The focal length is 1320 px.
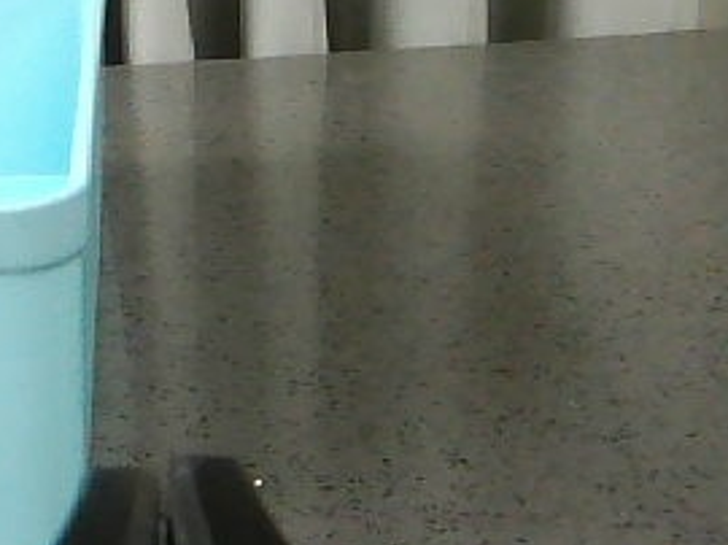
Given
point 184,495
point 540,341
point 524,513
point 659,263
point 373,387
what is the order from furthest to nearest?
1. point 659,263
2. point 540,341
3. point 373,387
4. point 524,513
5. point 184,495

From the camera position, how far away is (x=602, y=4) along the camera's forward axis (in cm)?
79.9

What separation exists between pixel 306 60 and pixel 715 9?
0.831ft

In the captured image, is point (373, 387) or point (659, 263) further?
point (659, 263)

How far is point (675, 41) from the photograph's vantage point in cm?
77.8

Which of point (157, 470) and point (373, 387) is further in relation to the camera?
point (373, 387)

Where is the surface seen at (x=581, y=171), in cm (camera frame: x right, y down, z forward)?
(9.2, -4.4, 58.5)

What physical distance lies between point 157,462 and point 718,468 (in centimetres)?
15.0

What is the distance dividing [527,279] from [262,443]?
0.145 m

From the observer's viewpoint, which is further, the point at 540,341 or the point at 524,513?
the point at 540,341

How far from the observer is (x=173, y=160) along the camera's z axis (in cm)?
60.5

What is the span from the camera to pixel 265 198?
0.557 m

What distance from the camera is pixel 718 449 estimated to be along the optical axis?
379 mm

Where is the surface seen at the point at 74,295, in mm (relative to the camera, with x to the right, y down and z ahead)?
(-61, 5, 275)

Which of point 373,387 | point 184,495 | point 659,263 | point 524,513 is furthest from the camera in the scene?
point 659,263

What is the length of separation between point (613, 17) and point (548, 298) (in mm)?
379

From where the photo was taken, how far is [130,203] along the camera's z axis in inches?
21.69

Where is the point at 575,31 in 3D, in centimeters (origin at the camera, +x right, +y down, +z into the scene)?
(12.5, -14.4, 80.8)

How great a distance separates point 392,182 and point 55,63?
0.508 ft

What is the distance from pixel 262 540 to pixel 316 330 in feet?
1.130

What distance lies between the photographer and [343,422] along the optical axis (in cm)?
38.7

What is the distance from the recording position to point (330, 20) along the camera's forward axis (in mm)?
796

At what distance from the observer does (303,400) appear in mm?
399
